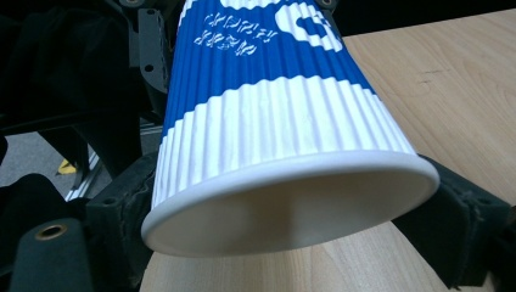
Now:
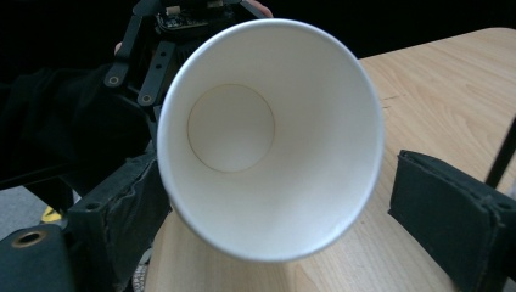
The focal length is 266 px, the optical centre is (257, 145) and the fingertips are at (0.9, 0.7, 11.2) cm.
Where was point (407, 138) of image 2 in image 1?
[448, 116]
